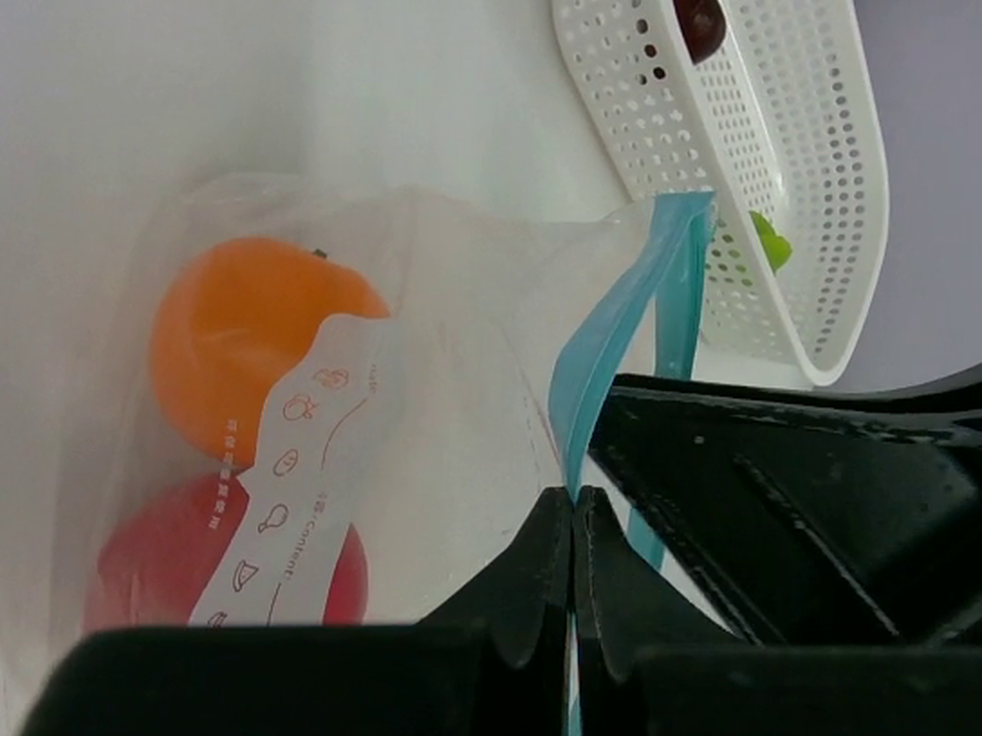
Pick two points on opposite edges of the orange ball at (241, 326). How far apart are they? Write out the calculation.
Real size ≈ 4.7 cm
Edge pixels: (183, 273), (288, 370)
Size in the image = √((288 − 183)² + (370 − 273)²) = 143 px
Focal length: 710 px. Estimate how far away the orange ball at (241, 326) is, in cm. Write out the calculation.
Distance from the camera = focal length × real size / size in the image = 710 × 4.7 / 143 = 23.3 cm
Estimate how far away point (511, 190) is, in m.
0.367
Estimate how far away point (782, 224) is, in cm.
61.3
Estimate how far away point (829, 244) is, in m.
0.594
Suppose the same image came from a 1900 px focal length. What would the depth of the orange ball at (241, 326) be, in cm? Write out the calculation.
Distance from the camera = focal length × real size / size in the image = 1900 × 4.7 / 143 = 62.4 cm
